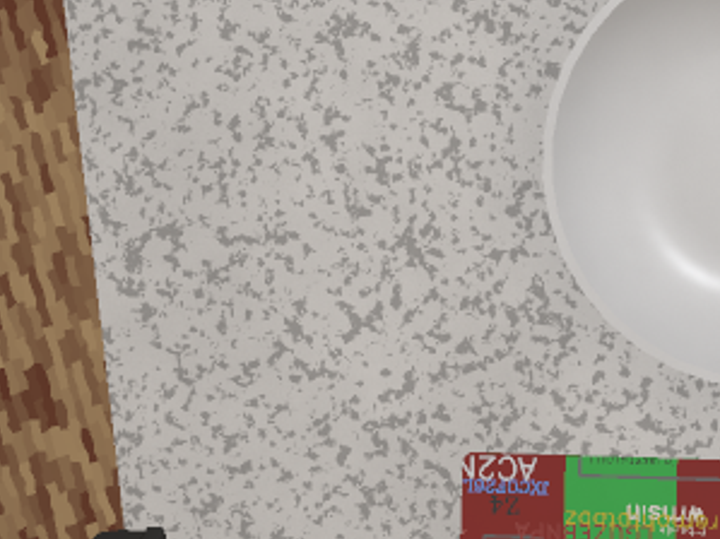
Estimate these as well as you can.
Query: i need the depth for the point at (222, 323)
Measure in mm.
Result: 477 mm
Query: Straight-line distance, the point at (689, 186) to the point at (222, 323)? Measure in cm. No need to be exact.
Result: 16 cm
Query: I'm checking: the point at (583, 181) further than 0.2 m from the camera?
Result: yes
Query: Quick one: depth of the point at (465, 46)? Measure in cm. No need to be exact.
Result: 46 cm
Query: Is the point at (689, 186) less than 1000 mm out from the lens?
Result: yes
